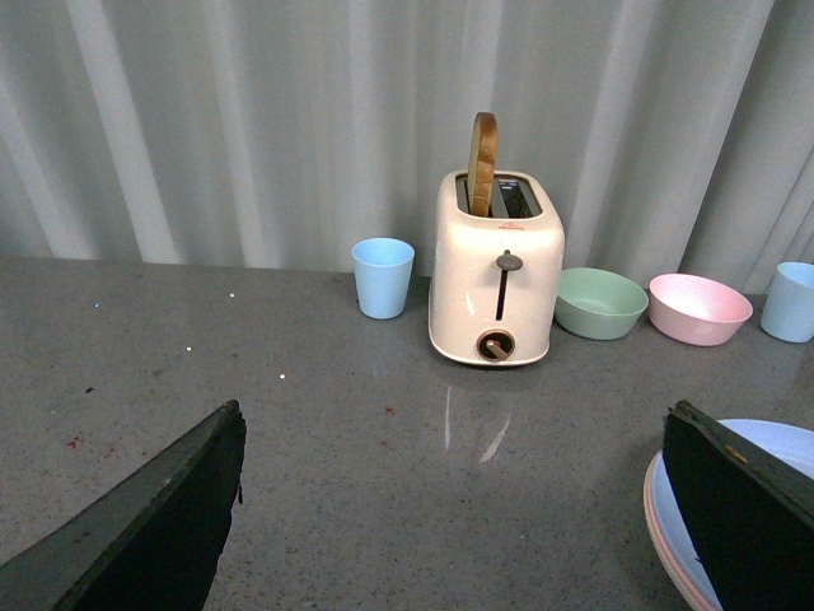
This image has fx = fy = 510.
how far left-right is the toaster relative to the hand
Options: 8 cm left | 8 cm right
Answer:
8 cm right
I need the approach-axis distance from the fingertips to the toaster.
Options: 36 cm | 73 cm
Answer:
36 cm
